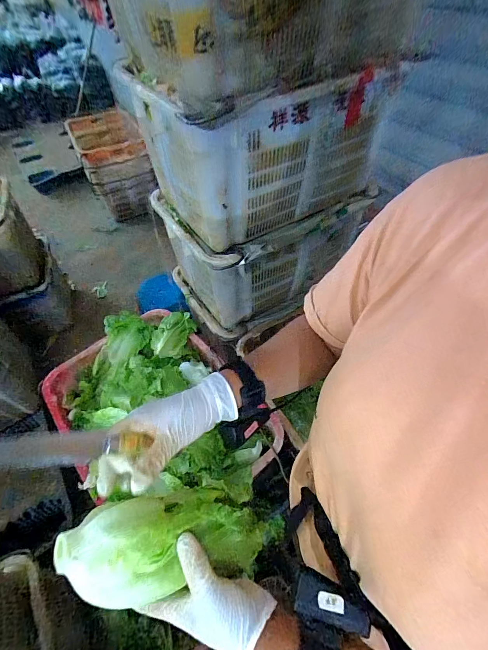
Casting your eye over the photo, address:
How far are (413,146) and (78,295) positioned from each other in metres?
1.654

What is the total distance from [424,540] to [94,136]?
2.701 meters

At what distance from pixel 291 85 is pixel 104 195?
75.53 inches

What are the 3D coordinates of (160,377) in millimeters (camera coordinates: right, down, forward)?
(-228, 142, 829)

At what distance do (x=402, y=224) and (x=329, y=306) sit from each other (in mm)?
135

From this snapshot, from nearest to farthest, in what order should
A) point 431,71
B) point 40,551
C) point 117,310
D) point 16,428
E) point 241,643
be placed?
point 241,643 → point 431,71 → point 40,551 → point 16,428 → point 117,310

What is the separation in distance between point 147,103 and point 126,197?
1.715 meters

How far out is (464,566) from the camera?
17.3 cm

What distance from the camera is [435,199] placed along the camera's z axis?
0.233 m

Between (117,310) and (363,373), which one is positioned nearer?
(363,373)

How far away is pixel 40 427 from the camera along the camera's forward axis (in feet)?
4.134

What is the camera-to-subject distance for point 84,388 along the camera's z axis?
40.32 inches

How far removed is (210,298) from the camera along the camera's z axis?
1.034 meters

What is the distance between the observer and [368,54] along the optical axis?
65.4 centimetres

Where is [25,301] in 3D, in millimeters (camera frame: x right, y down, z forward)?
(-1041, -112, 1454)

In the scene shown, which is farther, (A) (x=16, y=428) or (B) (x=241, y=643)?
(A) (x=16, y=428)

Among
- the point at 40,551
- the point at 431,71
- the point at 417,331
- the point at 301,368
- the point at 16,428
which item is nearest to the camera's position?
the point at 417,331

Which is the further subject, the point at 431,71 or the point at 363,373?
the point at 431,71

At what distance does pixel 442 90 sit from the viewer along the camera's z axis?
0.897m

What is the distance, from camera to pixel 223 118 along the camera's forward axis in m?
0.548

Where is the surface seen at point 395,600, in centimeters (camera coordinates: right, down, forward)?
(10.6, 19.3, 21.3)

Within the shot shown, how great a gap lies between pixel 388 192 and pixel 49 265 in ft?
5.119

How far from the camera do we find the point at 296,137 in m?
0.698
